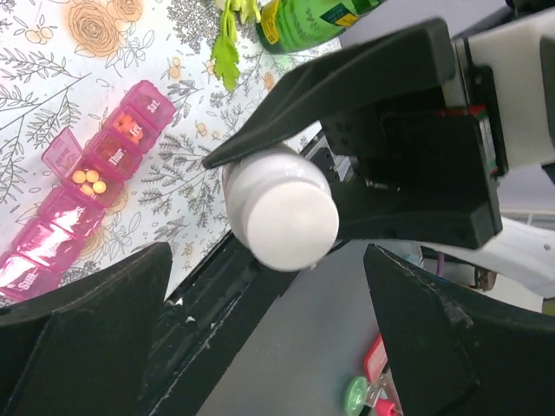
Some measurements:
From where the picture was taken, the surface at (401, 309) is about 10.6 cm away.
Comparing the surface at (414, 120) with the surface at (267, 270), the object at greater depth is the surface at (267, 270).
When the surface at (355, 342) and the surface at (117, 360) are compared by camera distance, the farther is the surface at (355, 342).
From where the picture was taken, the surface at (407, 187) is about 18.1 cm away.
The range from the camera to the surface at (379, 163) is 19.3 cm.
